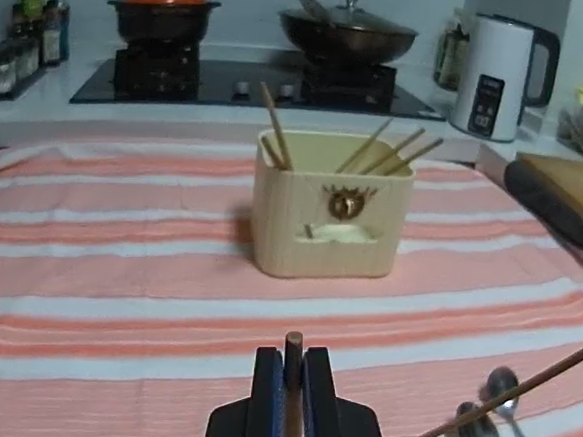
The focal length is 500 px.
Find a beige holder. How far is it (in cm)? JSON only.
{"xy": [320, 220], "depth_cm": 51.3}
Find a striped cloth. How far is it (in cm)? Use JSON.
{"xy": [69, 337], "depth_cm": 41.6}
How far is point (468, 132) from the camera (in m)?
0.920
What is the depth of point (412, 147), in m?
0.880
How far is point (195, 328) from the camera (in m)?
0.453
